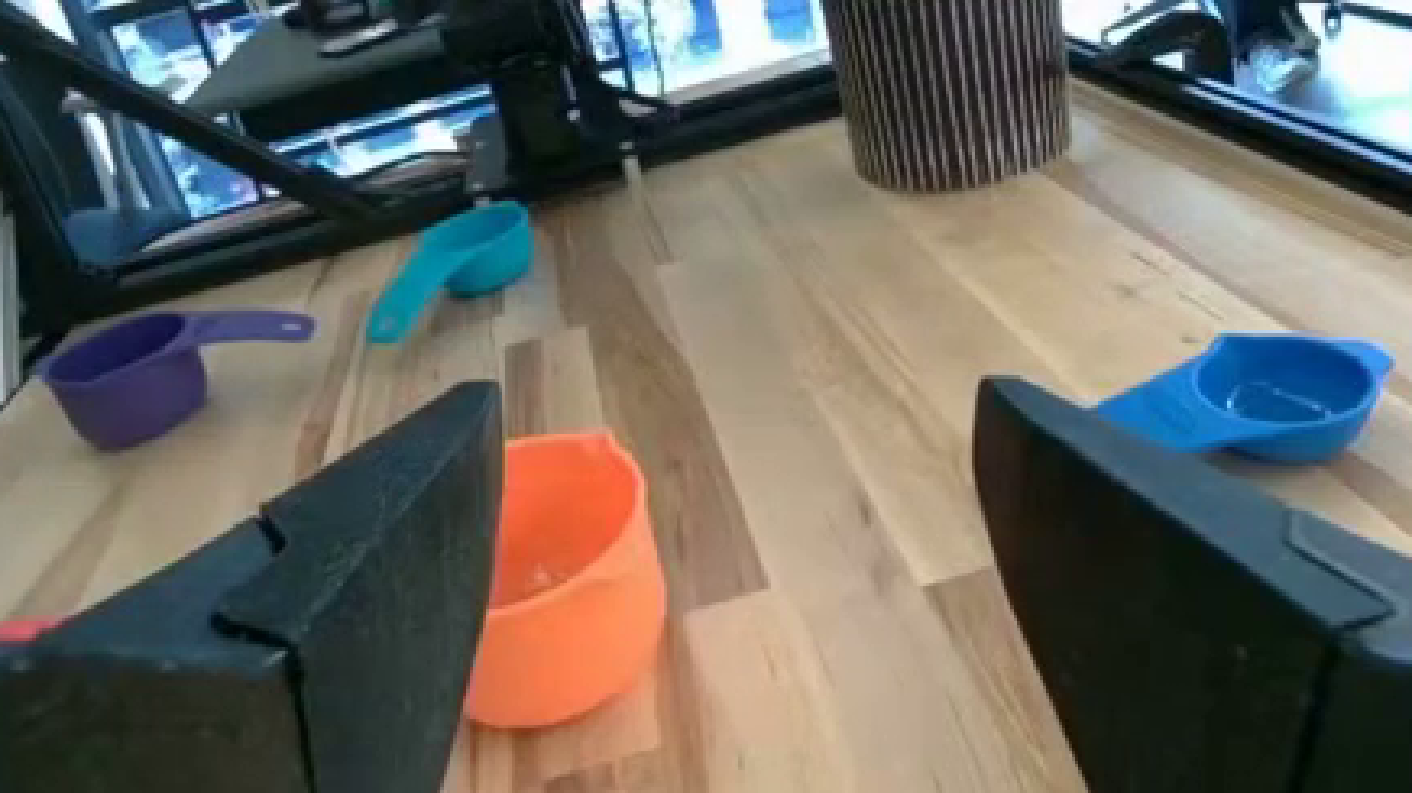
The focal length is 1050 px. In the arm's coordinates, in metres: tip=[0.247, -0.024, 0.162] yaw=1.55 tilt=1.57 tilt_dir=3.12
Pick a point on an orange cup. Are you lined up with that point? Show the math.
Orange cup: at (578, 600)
Spot straight below the gripper: below the picture
Offset right in the picture ≈ -0.061 m
Offset up in the picture ≈ 0.140 m
Picture right, in the arm's axes = (cos(yaw), sin(yaw)) = (cos(1.55), sin(1.55)) = (0.021, 1.000)
Picture up, in the arm's axes = (-sin(yaw), cos(yaw)) = (-1.000, 0.021)
Move = offset right * picture right + offset up * picture up = -0.061 * (0.021, 1.000) + 0.140 * (-1.000, 0.021) = (-0.141, -0.058) m
New position = tip + move = (0.247, -0.024) + (-0.141, -0.058) = (0.106, -0.082) m
Distance to move = sqrt((-0.141)^2 + (-0.058)^2) = 0.152 m
Lined up (within 0.02 m)? 0.152 >= 0.02, so no
